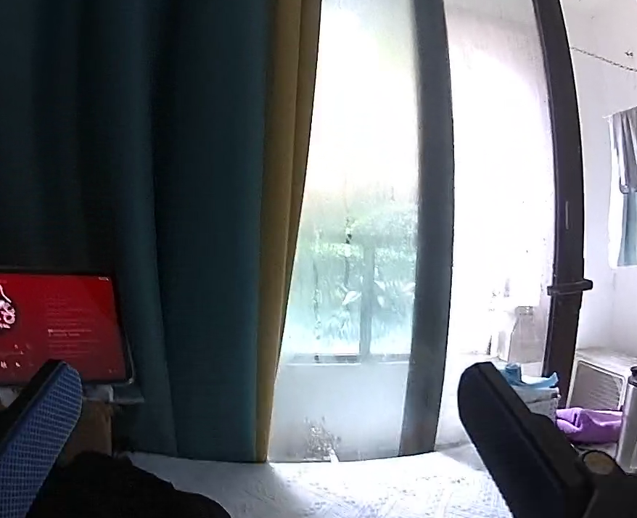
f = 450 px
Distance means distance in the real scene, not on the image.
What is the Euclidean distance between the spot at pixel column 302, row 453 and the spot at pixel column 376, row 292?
The 3D distance between the spot at pixel column 302, row 453 and the spot at pixel column 376, row 292 comes to 32.6 cm.
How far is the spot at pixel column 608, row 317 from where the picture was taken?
Measured from the camera, the spot at pixel column 608, row 317 is 233.2 cm away.
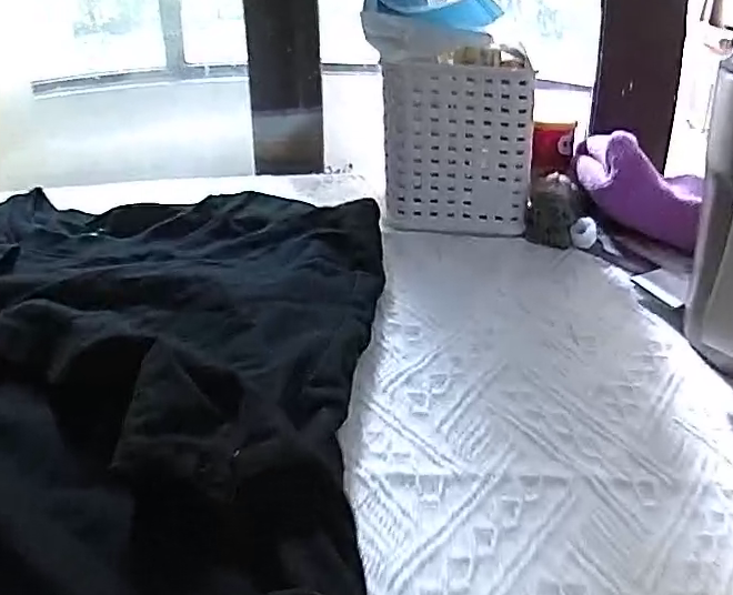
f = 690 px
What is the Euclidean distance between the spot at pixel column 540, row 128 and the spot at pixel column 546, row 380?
The 3D distance between the spot at pixel column 540, row 128 and the spot at pixel column 546, row 380 comes to 24.4 cm.
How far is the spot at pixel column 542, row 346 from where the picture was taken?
Measured from the camera, the spot at pixel column 542, row 346 is 34.7 cm away.
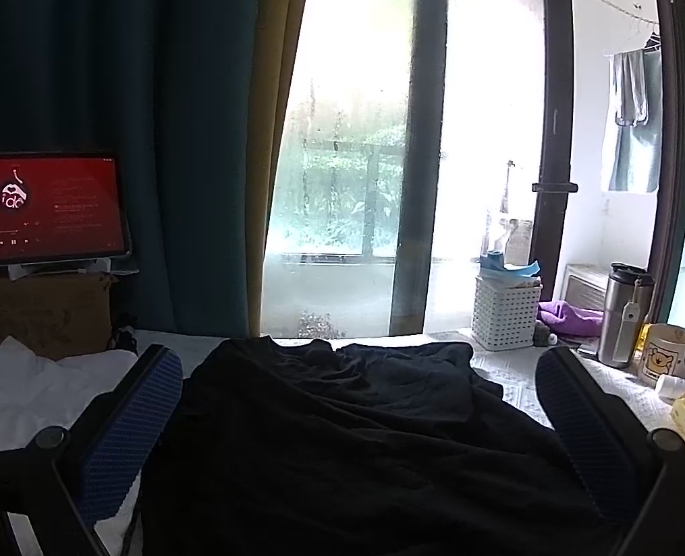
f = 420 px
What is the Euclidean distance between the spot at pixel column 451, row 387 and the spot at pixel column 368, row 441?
The 3D distance between the spot at pixel column 451, row 387 and the spot at pixel column 368, row 441 comes to 14.1 cm.
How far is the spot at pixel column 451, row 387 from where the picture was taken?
Measured from the camera, the spot at pixel column 451, row 387 is 51.1 cm away.
